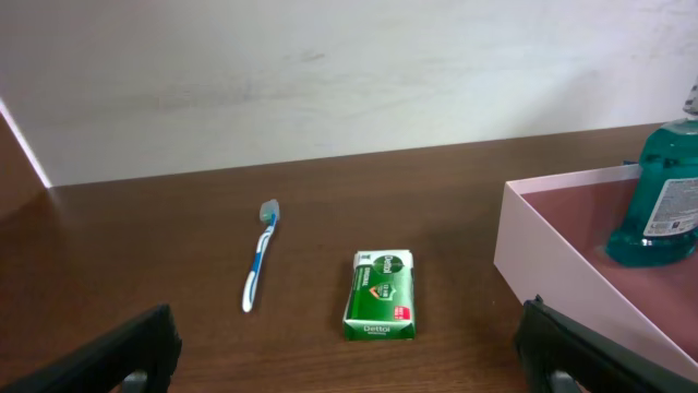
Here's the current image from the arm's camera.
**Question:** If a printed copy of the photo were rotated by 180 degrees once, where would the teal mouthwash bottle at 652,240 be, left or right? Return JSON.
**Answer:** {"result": "left"}

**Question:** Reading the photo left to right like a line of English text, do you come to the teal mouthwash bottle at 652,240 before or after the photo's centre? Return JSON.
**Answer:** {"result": "after"}

